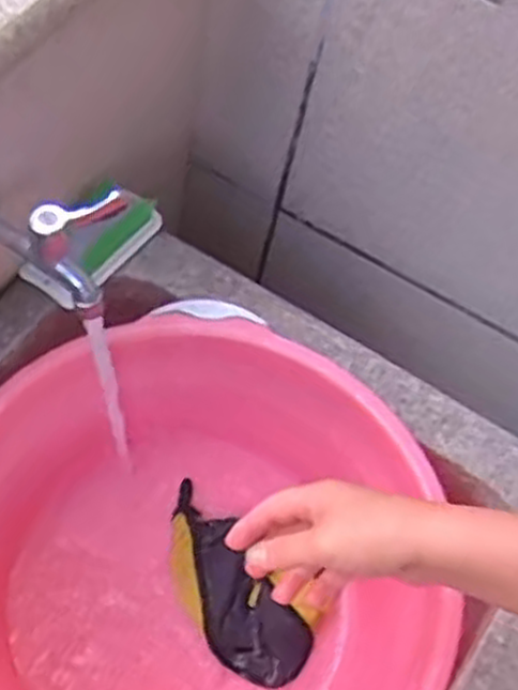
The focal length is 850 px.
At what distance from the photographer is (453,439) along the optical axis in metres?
0.761

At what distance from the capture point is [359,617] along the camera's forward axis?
81.4 cm

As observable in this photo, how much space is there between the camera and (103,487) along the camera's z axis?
84.7cm

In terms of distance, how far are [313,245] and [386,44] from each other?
25.2 cm

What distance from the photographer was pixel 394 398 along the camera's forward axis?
0.774m

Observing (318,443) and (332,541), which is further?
(318,443)

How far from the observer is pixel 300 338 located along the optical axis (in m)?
0.790

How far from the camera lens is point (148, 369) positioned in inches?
31.50

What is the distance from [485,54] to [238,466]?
424 millimetres

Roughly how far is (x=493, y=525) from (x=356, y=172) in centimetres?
48.0

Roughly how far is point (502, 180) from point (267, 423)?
0.998 feet

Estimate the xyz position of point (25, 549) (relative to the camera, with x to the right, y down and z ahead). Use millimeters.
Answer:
(-228, 199, 792)

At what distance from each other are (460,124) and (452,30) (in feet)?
0.278

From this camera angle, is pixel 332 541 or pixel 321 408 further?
pixel 321 408

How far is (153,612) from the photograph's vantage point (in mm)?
803

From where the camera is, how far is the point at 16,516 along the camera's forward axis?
2.598ft

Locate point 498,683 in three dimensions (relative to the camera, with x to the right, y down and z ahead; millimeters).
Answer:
(181, 258, 642)

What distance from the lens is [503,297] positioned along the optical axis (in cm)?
92.6

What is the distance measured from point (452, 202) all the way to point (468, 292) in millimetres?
106

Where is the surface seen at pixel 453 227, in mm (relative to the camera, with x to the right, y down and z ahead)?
(187, -110, 902)
